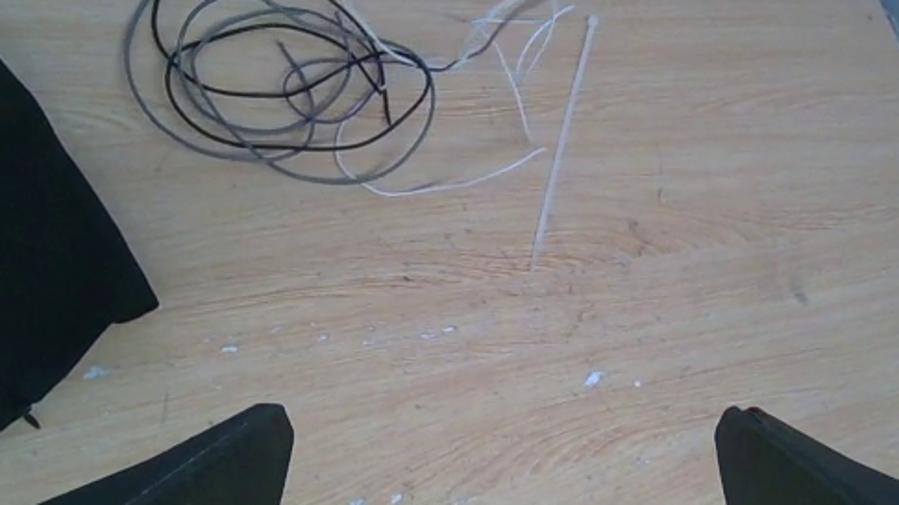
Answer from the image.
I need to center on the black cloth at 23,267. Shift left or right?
left

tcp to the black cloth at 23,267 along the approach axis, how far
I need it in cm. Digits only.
16.5

